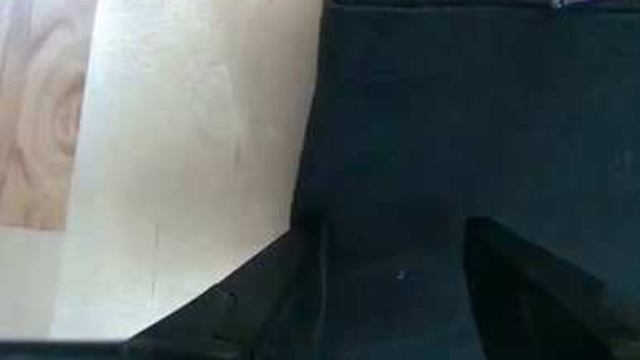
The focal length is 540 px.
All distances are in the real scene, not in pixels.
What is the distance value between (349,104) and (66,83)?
50 millimetres

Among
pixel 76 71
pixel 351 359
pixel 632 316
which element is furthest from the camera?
pixel 351 359

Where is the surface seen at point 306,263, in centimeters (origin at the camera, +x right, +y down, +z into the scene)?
(-0.2, 1.3, 8.5)

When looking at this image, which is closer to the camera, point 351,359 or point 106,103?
point 106,103

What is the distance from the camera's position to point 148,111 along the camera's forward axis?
0.100m

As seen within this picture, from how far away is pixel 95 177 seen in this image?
10.1 cm

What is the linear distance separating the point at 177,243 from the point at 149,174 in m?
0.015

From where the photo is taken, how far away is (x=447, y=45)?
99mm

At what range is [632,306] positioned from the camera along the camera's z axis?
68 millimetres

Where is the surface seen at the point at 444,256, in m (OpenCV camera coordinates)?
(0.027, 0.017, 0.116)

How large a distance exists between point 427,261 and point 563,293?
0.045 meters

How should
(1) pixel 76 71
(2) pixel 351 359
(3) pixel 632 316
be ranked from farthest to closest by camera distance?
(2) pixel 351 359
(1) pixel 76 71
(3) pixel 632 316

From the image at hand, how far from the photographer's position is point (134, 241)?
0.107m

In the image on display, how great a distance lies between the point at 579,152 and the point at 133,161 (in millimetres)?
92

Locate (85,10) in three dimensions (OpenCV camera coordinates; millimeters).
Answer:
(-40, -29, 92)

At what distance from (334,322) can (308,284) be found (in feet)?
0.104

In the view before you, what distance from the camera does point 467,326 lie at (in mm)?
123

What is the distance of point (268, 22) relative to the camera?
9.9 cm

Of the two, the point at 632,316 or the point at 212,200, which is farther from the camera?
the point at 212,200

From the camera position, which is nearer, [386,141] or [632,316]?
[632,316]

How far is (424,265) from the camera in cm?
11.5

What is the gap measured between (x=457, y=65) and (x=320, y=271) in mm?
47

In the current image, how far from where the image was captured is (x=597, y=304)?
0.223ft
